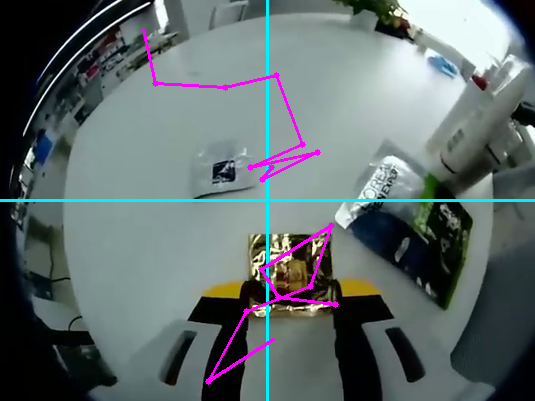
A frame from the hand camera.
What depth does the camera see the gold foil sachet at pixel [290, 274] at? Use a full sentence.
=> The distance from the camera to the gold foil sachet at pixel [290, 274] comes out to 4.6 in.
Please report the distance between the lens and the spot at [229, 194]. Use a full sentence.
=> Seen from the camera, the spot at [229, 194] lies at a depth of 6.0 in.
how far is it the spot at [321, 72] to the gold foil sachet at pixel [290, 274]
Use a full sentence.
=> The direct distance between the spot at [321, 72] and the gold foil sachet at pixel [290, 274] works out to 11.3 in.
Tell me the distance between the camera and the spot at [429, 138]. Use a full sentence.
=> Relative to the camera, the spot at [429, 138] sits at a depth of 6.2 in.
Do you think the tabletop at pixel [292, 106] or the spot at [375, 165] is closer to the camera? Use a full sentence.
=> From the camera's viewpoint, the closer of the tabletop at pixel [292, 106] and the spot at [375, 165] is the spot at [375, 165].
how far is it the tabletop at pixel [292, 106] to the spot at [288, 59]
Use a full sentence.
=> The distance of the tabletop at pixel [292, 106] from the spot at [288, 59] is about 6.6 in.
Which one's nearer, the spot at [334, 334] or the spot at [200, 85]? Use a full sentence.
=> Measured from the camera, the closer of the spot at [334, 334] and the spot at [200, 85] is the spot at [334, 334].
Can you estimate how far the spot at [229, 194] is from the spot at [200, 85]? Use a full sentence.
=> The real-world distance between the spot at [200, 85] and the spot at [229, 194] is approximately 8.9 in.
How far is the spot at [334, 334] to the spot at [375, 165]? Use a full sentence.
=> The distance separating the spot at [334, 334] and the spot at [375, 165] is roughly 6.0 in.
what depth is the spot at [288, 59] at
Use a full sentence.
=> From where the picture was taken, the spot at [288, 59] is about 10.1 in away.
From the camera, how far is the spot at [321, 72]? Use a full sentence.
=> In this image, the depth of the spot at [321, 72] is roughly 8.9 in.
